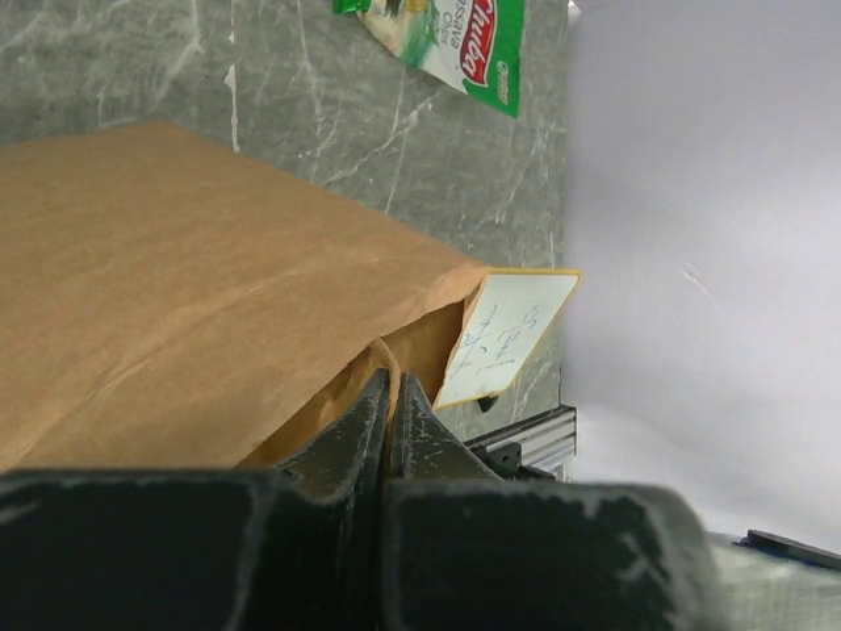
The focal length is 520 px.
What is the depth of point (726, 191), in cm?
76.2
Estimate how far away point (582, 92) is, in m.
0.905
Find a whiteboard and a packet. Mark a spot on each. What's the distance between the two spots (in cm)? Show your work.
Whiteboard: at (521, 301), depth ~ 60.6 cm
Packet: at (463, 42), depth ~ 63.7 cm
Difference across the image ~ 33.1 cm
Depth difference = 63.7 - 60.6 = 3.1 cm
Total distance = sqrt(difference across the image**2 + depth difference**2) = sqrt(33.1**2 + 3.1**2) = 33.2 cm
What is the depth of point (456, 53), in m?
0.631
